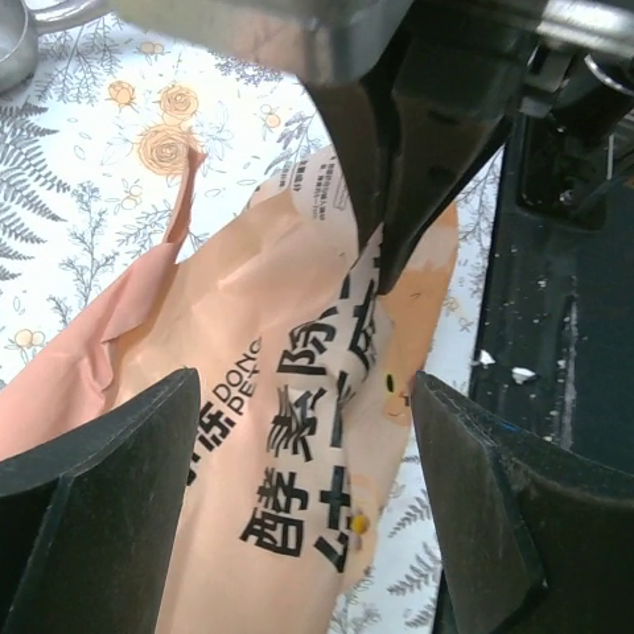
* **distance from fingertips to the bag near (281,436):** 2.0 cm
